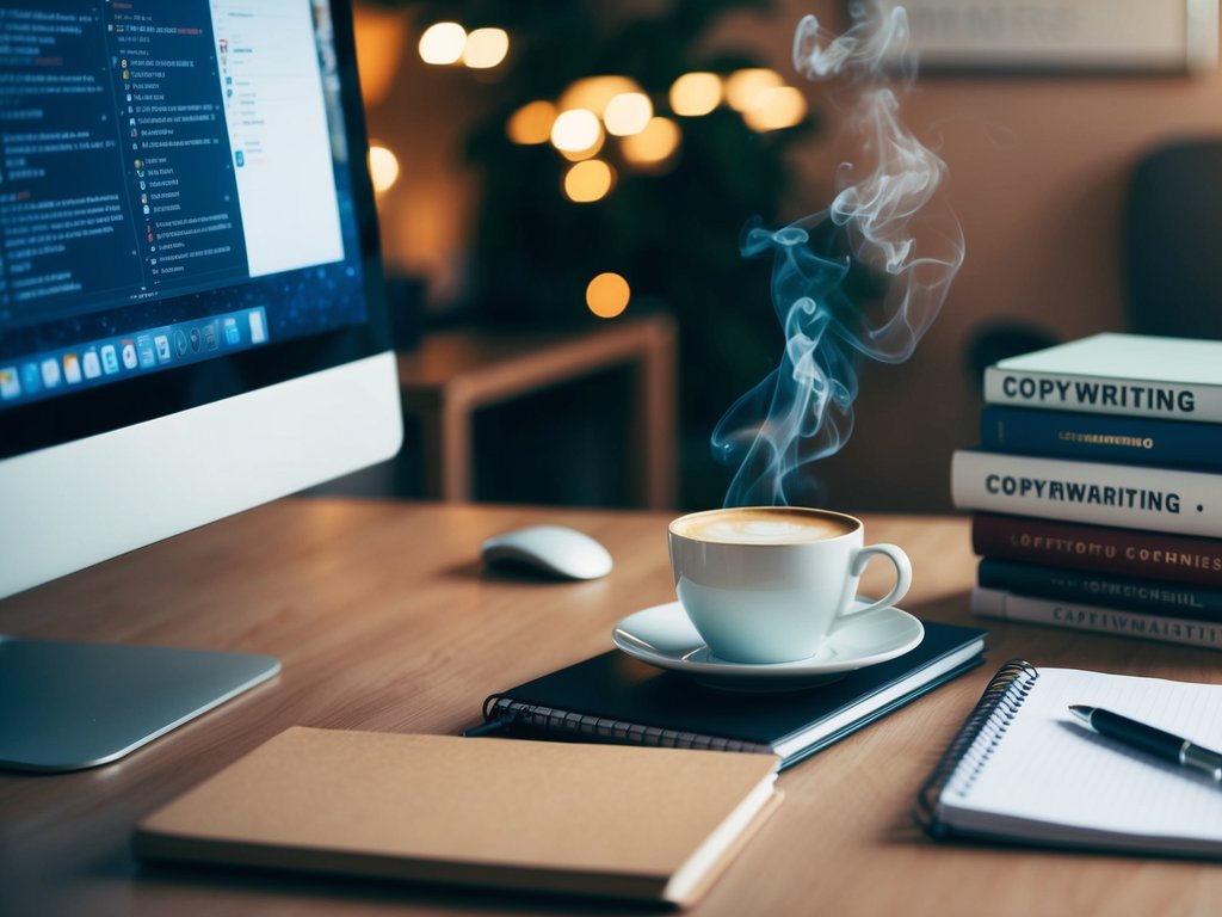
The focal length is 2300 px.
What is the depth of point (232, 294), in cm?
114.8
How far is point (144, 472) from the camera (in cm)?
108.7
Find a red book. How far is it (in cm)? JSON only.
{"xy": [1208, 554], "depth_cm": 117.9}
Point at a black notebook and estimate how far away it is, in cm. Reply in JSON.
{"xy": [722, 712], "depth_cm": 104.7}
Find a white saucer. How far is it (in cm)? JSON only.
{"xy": [832, 658], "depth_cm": 108.5}
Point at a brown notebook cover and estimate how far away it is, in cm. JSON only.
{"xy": [473, 812], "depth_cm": 93.7}
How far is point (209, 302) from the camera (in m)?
1.130
